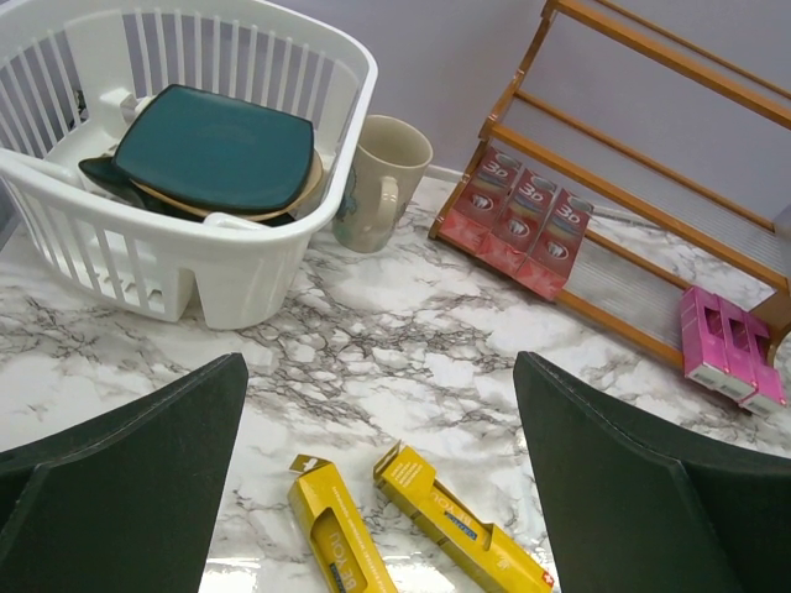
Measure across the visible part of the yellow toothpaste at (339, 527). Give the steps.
Physical span ≈ 4.6 cm
Opposite edges: (309, 542), (361, 517)
Apparent span = √((361 − 309)² + (542 − 517)²) = 58 px
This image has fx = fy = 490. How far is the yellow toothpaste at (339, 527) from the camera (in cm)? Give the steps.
Depth = focal length × physical span / apparent span = 490 × 4.6 / 58 = 38.9 cm
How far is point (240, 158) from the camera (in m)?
0.515
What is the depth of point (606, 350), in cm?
62.1
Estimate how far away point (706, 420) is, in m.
0.596
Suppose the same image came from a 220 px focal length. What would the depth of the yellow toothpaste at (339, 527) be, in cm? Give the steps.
Depth = focal length × physical span / apparent span = 220 × 4.6 / 58 = 17.4 cm
